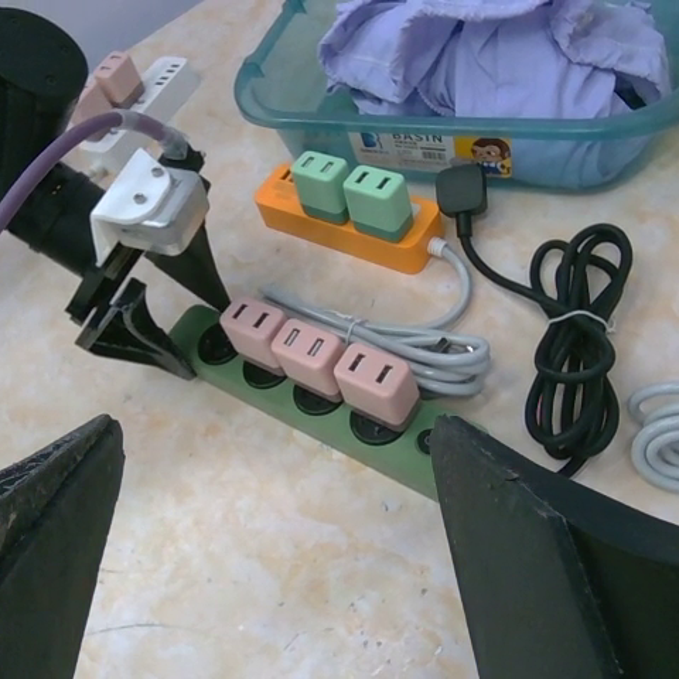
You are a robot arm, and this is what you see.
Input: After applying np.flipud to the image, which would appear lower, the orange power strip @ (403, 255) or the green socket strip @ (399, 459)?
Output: the orange power strip
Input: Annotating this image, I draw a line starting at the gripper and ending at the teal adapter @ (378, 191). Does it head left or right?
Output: right
